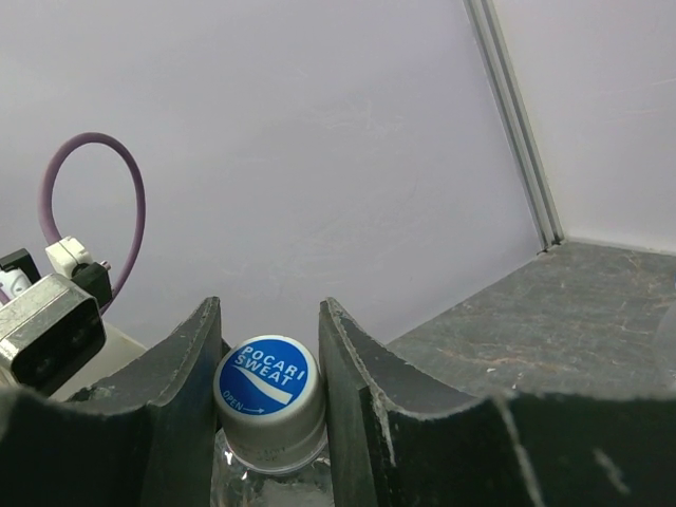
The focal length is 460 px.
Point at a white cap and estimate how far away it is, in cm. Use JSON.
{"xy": [267, 380], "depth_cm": 11.4}
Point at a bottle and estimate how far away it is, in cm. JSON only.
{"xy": [270, 448], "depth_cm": 11.3}
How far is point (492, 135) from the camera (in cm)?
82.3
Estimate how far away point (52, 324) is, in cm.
17.7
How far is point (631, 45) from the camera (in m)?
0.585
